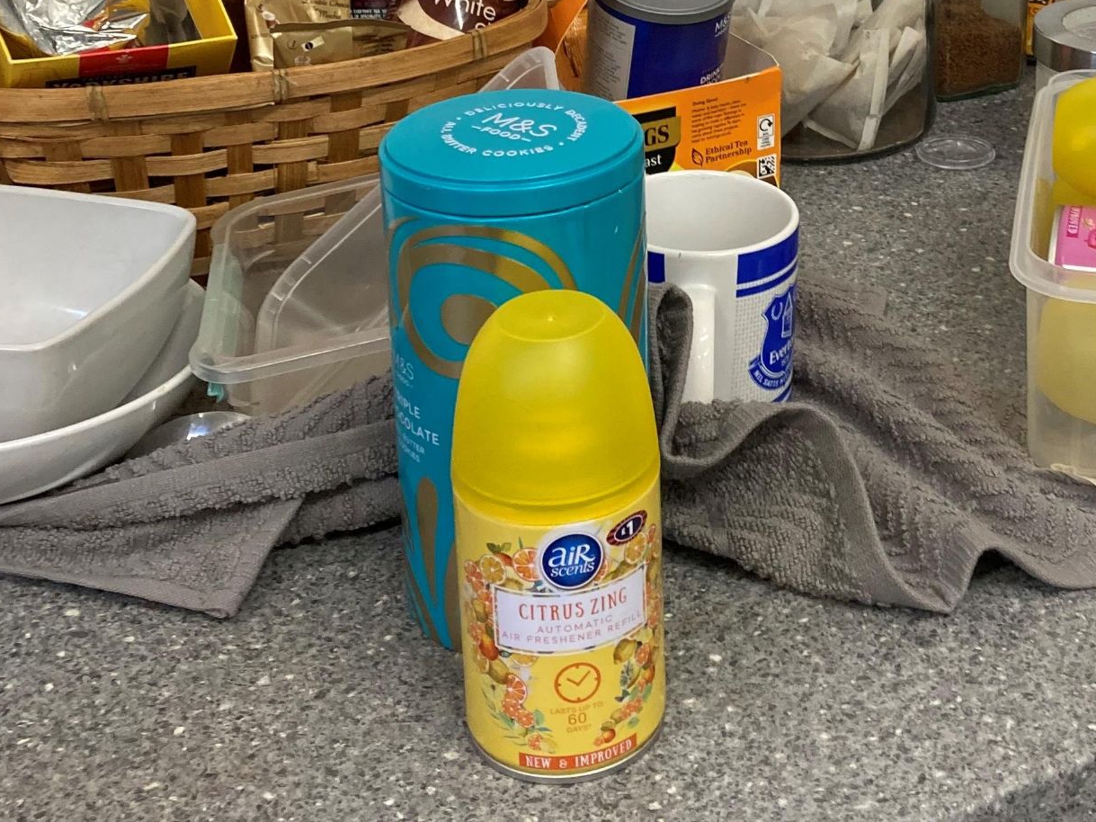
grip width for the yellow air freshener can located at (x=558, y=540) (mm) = 69
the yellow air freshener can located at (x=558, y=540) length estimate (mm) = 163
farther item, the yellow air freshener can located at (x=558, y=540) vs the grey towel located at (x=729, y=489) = grey towel
